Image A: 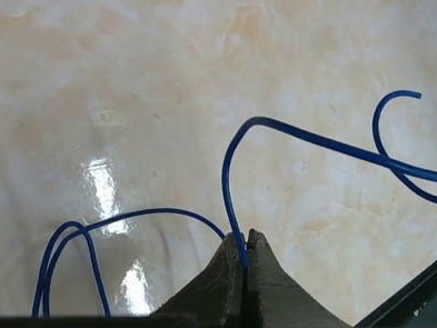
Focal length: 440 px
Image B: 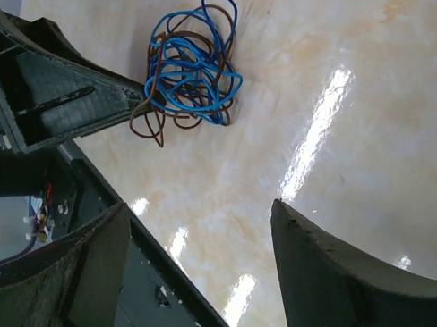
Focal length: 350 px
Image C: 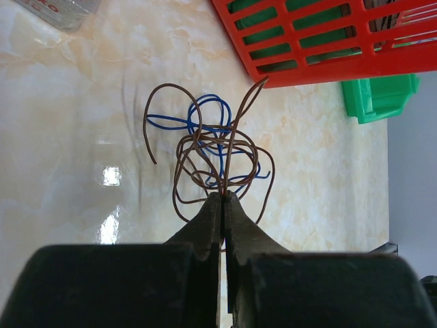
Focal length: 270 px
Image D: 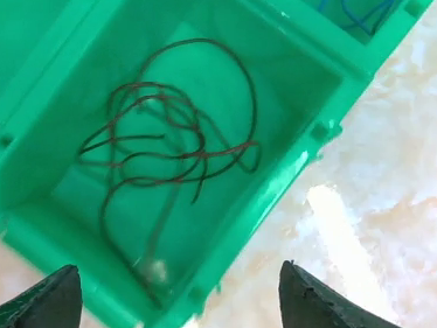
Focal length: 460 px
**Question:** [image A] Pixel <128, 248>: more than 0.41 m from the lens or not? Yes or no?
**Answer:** no

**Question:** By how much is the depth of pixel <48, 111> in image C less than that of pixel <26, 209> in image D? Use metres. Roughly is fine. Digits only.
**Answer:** 0.11

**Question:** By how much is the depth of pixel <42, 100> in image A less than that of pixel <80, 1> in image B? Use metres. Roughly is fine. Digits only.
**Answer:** 0.24

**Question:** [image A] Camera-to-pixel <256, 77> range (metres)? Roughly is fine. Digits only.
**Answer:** 0.22

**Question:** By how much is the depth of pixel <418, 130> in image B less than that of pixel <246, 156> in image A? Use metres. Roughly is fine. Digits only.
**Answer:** 0.06

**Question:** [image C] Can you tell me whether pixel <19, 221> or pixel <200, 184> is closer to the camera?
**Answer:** pixel <19, 221>

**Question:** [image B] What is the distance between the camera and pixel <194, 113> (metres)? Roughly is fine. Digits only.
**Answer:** 0.23

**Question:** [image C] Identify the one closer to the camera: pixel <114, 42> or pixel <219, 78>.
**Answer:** pixel <114, 42>

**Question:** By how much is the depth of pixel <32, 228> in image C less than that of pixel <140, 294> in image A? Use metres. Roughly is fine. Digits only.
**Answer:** 0.03

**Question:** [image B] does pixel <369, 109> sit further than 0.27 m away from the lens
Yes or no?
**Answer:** no

